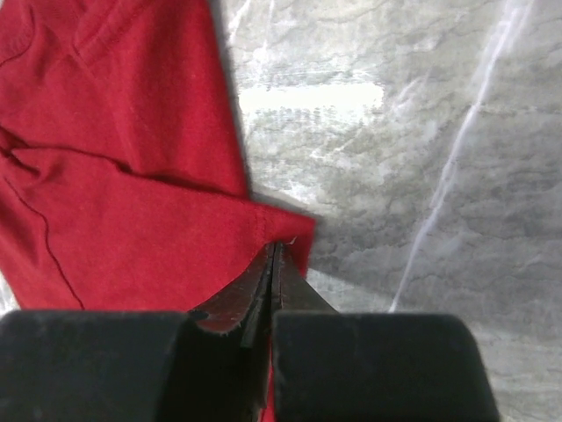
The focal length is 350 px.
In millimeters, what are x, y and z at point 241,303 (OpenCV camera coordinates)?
(-11, 23, 84)

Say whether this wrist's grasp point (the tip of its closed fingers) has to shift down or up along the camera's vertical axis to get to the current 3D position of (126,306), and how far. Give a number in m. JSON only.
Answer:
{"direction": "down", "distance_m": 0.040}

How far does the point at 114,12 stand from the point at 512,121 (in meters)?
0.138

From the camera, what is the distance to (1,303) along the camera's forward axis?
318 mm

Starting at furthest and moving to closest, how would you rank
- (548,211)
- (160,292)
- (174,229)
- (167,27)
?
(160,292) → (174,229) → (167,27) → (548,211)

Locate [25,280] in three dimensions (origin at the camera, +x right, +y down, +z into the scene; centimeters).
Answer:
(-19.5, 5.3, 25.3)

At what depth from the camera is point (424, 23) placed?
0.101m

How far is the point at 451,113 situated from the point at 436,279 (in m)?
0.059

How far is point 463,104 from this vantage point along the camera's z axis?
0.104 meters

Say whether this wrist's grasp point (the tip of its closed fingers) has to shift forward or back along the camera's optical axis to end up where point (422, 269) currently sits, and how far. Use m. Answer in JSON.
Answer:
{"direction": "back", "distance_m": 0.022}

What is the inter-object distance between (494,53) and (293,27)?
63 mm

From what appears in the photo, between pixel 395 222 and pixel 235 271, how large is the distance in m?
0.077

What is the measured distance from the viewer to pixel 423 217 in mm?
121

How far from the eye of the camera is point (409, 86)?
10.9 cm

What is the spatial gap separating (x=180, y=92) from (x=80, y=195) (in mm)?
97

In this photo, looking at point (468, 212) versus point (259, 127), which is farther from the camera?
point (259, 127)

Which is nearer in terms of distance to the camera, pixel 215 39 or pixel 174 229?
pixel 215 39

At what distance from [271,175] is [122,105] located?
2.75 inches

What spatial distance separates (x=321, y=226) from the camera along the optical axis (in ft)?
0.459

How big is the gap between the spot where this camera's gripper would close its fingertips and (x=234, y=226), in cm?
2.1

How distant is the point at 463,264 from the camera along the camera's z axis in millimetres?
120

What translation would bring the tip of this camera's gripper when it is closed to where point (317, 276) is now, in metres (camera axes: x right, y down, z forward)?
(0.018, 0.011, 0.000)

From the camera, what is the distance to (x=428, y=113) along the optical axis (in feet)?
0.358

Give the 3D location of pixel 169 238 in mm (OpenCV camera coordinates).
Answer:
(-59, 15, 172)

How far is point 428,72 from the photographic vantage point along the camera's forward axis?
0.345ft

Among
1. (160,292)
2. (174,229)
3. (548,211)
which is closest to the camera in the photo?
(548,211)
